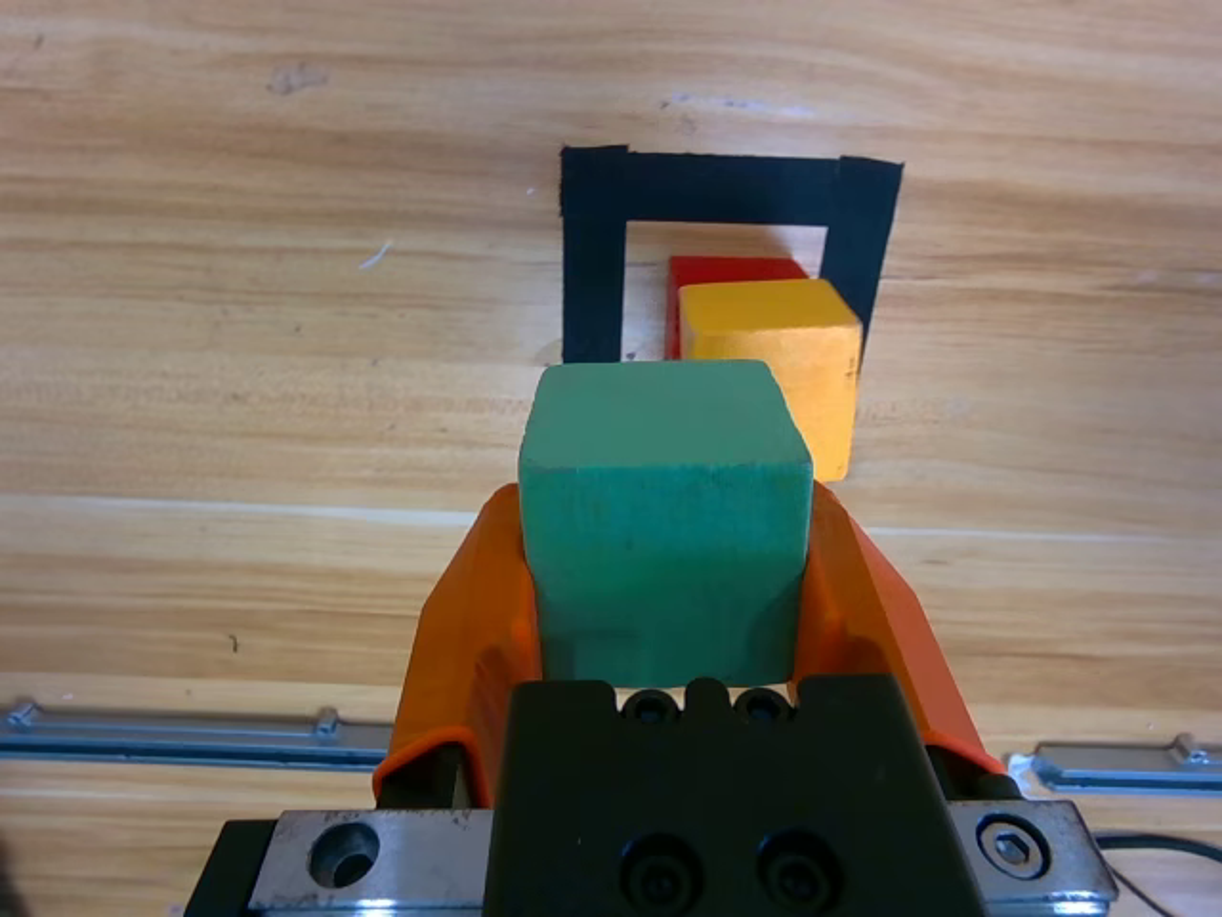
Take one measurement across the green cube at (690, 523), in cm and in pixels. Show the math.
True span ≈ 4.1 cm
Edges: (524, 523), (808, 523)
Span in the image = 808 − 524 = 284 px
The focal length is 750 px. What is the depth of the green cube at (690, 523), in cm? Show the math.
Distance = focal length × true span / span in the image = 750 × 4.1 / 284 = 10.8 cm
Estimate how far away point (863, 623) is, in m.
0.10
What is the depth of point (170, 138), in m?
0.22
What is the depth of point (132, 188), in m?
0.23
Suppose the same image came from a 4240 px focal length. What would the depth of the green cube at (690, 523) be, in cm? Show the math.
Distance = focal length × true span / span in the image = 4240 × 4.1 / 284 = 61.2 cm
